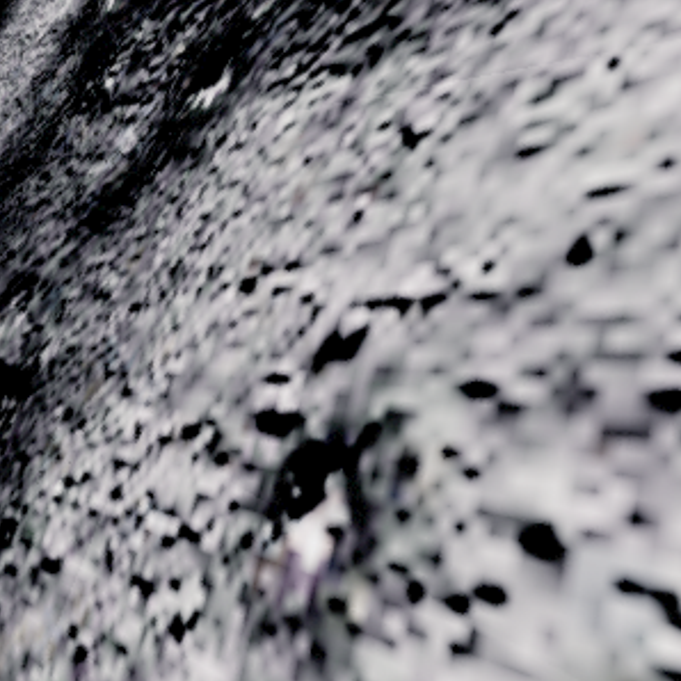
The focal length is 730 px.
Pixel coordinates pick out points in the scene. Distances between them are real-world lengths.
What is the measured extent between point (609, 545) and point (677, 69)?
43cm

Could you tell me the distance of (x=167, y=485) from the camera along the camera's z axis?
103 centimetres

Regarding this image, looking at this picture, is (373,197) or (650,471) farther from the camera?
(373,197)

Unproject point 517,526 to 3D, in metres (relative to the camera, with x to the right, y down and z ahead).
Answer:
(0.14, 0.15, 0.67)

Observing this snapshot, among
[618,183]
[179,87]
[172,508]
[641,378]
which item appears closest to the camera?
[641,378]

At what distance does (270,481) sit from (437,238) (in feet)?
1.13

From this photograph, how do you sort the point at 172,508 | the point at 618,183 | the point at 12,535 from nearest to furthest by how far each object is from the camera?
the point at 618,183
the point at 172,508
the point at 12,535

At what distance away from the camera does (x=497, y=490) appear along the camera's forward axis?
0.70 metres

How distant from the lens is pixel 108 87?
1.87 metres

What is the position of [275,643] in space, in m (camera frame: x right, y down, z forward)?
(-0.08, 0.32, 0.80)

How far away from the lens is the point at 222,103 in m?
1.38

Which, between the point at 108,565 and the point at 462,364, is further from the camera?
the point at 108,565

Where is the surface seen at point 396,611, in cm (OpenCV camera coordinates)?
(4, 25, 72)

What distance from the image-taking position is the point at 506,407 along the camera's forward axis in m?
0.72

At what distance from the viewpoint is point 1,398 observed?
4.99 feet

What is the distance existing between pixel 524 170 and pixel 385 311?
0.21 meters

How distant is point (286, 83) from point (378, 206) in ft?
1.35

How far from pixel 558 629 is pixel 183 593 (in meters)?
0.48

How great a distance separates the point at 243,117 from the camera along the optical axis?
1.28m

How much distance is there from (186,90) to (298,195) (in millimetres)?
674

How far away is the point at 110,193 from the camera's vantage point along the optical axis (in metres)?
1.63

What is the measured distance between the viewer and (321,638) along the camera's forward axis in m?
0.77

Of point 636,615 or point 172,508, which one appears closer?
point 636,615
